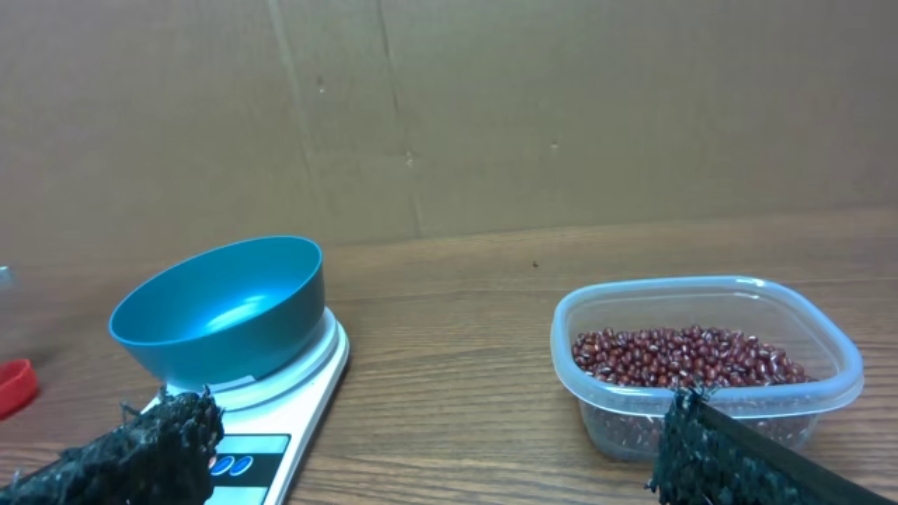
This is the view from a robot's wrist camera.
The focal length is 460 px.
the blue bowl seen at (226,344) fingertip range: 26.6 centimetres
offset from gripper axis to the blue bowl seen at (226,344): left by 15.2 centimetres and down by 11.7 centimetres
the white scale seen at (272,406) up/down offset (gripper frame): down by 18.1 centimetres
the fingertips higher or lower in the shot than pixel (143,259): lower
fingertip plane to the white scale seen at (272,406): 19.3 centimetres
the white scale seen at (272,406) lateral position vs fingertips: left by 13.3 centimetres
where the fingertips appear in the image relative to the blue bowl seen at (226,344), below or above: below
